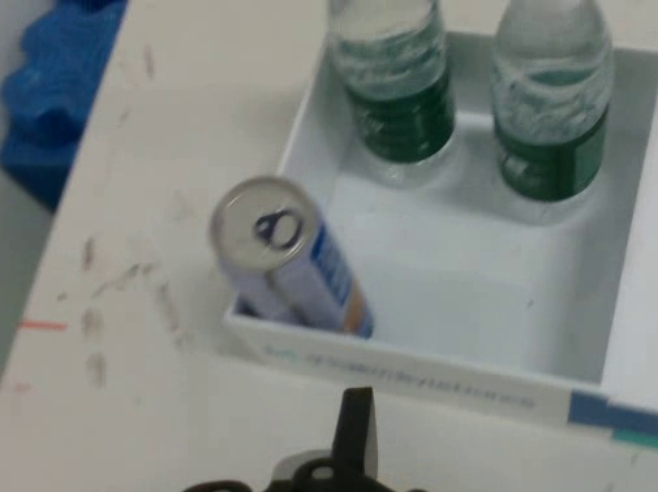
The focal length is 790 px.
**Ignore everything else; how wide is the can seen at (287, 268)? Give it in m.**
0.053

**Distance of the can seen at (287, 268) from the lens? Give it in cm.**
35.2

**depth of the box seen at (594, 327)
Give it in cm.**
45.5

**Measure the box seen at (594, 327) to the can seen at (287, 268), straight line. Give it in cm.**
19.2

